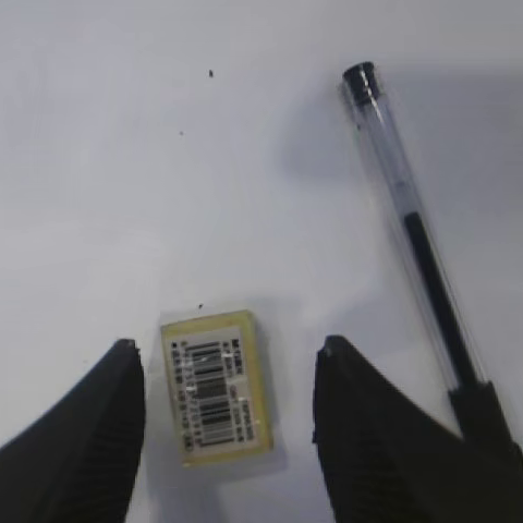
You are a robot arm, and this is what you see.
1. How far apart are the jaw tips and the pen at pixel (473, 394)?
approx. 6.0 cm
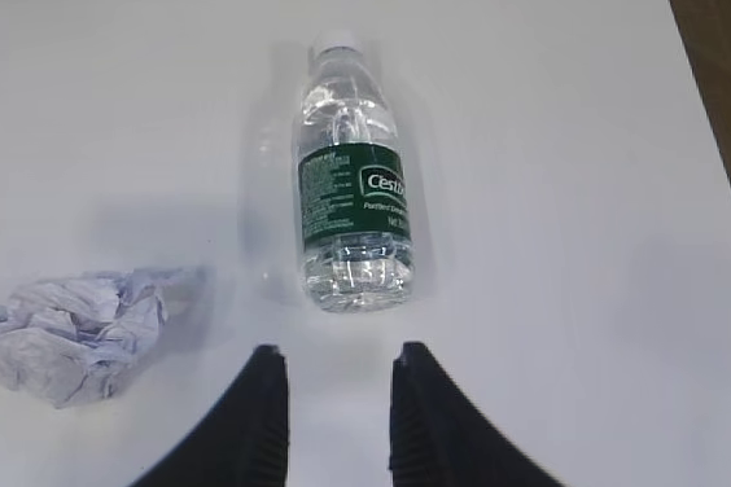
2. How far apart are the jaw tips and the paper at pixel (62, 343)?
approx. 22.8 cm
